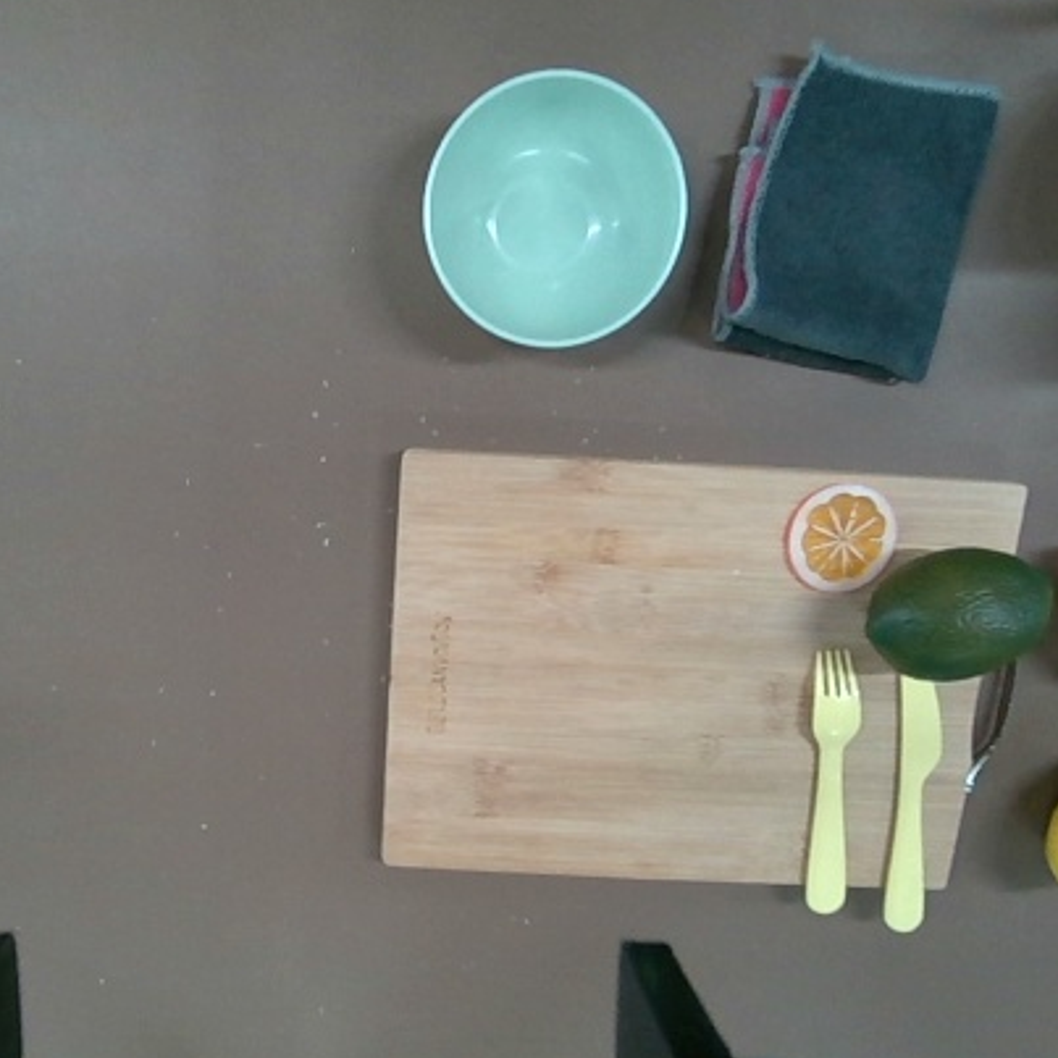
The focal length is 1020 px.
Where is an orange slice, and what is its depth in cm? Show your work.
Pixel: (841, 536)
Opposite edges: (786, 538), (896, 538)
Apparent size = 896 - 786 = 110 px
Physical size: about 5.8 cm
Distance from the camera = focal length * physical size / apparent size = 1020 * 5.8 / 110 = 53.8 cm
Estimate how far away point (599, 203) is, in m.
0.49
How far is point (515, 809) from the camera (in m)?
0.57
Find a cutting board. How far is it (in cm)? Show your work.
Pixel: (607, 628)
Opposite edges: (693, 878), (713, 466)
Apparent size = sqrt((713 - 693)^2 + (878 - 466)^2) = 412 px
Physical size: about 23.6 cm
Distance from the camera = focal length * physical size / apparent size = 1020 * 23.6 / 412 = 58.4 cm
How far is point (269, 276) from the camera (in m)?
0.52
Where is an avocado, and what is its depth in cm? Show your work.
Pixel: (962, 610)
Opposite edges: (959, 550), (959, 678)
Apparent size = 678 - 550 = 128 px
Physical size: about 6.3 cm
Distance from the camera = focal length * physical size / apparent size = 1020 * 6.3 / 128 = 50.2 cm
